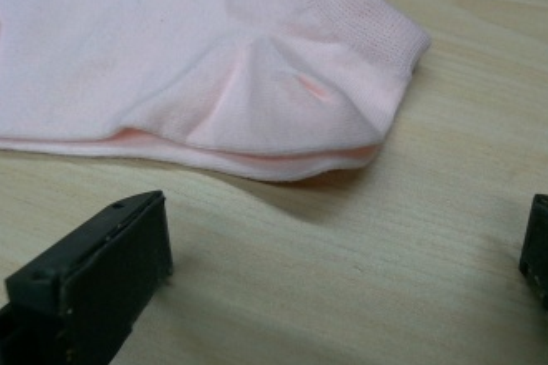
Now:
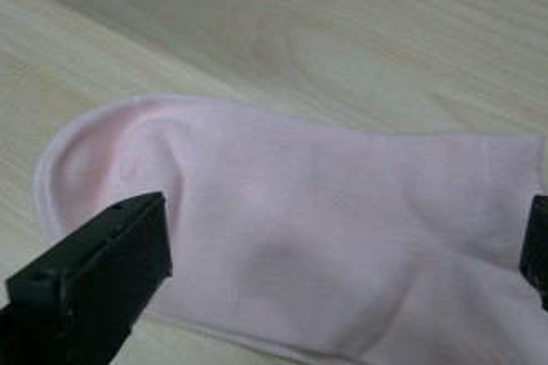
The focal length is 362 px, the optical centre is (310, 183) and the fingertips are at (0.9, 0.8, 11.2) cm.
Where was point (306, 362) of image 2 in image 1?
[127, 154]
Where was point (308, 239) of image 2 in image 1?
[131, 52]
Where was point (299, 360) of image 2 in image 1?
[120, 155]
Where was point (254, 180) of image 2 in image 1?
[80, 20]
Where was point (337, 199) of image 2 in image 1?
[163, 22]
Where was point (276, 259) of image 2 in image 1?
[99, 72]
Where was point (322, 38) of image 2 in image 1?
out of view
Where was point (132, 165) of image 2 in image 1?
out of view
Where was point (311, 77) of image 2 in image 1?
out of view
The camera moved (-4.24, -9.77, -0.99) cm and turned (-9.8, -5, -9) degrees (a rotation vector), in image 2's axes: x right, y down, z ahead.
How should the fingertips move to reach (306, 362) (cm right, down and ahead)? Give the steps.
Same point in image 1: (127, 154)
Lens distortion: small
Without the rotation = (127, 154) rotated by (9.8, 5, 9) degrees = (171, 67)
Disparity in y = 67 - 362 = -295 px
Pixels from centre = 67 - 183 = -116 px
Depth = (focal length × move down - pixels from centre × move ahead) / disparity = (362 × (-9.77) - (-116) × (-0.99)) / (-295) = (-3536.74 - 114.84) / (-295) = -3651.58 / (-295) = 12.4 cm
Right of the camera = (x - centre x) × depth / focal length = (306 - 310) × 12.4 / 362 = -0.1 cm
Down from the camera = (y - centre y) × depth / focal length = (362 - 183) × 12.4 / 362 = 6.1 cm
From the fingertips = (right, down, depth) - fingertips = (-0.1, 6.1, 12.4) - (0.9, 0.8, 11.2) = (-1.0, 5.3, 1.2) cm
Between the fingers? no
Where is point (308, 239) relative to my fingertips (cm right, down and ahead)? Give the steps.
Same point in image 1: (131, 52)
Lens distortion: small
Without the rotation = (131, 52) rotated by (9.8, 5, 9) degrees = (184, -43)
Disparity in y = -43 - 239 = -282 px
Pixels from centre = -43 - 183 = -226 px
Depth = (focal length × move down - pixels from centre × move ahead) / disparity = (362 × (-9.77) - (-226) × (-0.99)) / (-282) = (-3536.74 - 223.74) / (-282) = -3760.48 / (-282) = 13.3 cm
Right of the camera = (x - centre x) × depth / focal length = (308 - 310) × 13.3 / 362 = -0.1 cm
Down from the camera = (y - centre y) × depth / focal length = (239 - 183) × 13.3 / 362 = 2.1 cm
From the fingertips = (right, down, depth) - fingertips = (-0.1, 2.1, 13.3) - (0.9, 0.8, 11.2) = (-1.0, 1.3, 2.1) cm
Between the fingers? no
